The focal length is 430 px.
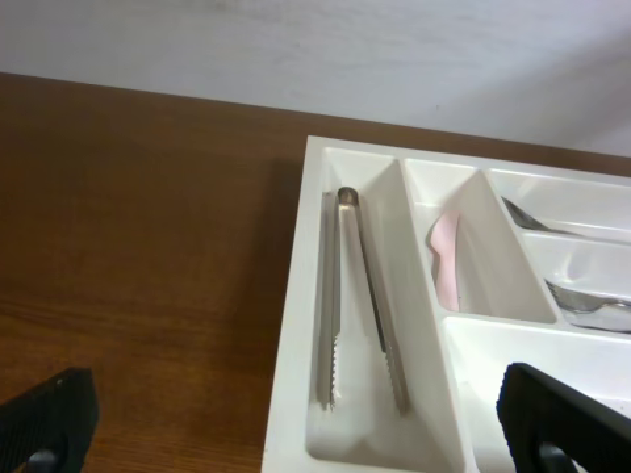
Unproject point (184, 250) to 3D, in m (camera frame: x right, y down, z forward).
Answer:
(-0.108, 0.011, 0.350)

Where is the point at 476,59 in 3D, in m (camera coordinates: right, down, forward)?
(0.202, -0.223, 0.542)

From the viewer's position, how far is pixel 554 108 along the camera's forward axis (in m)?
0.571

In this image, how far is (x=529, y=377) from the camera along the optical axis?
0.285ft

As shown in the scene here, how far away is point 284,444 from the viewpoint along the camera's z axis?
0.180 m

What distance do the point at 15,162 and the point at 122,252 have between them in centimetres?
19.5

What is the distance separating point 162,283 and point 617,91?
0.595 meters

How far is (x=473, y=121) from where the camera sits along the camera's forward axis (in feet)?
1.935

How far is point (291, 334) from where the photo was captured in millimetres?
232

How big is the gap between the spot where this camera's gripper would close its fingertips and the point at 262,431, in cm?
16.5

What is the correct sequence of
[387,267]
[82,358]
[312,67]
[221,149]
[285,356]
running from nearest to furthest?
[285,356]
[82,358]
[387,267]
[221,149]
[312,67]

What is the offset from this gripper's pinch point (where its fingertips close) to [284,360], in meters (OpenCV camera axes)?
(-0.012, 0.029, 0.121)

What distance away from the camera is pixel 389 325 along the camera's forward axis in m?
0.308

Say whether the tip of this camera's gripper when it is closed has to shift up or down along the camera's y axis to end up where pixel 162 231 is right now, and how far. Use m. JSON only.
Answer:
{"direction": "up", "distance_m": 0.038}

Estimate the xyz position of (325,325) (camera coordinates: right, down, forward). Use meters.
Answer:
(0.006, 0.061, 0.294)

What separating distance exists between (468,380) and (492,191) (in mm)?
185

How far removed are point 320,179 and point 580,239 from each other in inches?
8.36

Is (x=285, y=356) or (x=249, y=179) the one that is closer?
(x=285, y=356)

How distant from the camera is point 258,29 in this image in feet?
1.772

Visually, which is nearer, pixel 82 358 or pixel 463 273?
pixel 82 358

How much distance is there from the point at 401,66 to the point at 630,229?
31.9 centimetres

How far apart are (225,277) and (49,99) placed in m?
0.413

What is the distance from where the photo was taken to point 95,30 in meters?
0.554

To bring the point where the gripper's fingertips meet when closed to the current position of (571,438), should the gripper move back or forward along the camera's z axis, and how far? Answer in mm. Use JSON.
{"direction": "back", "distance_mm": 22}

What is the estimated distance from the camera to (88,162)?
17.25 inches

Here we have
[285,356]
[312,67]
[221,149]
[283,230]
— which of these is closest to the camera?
[285,356]
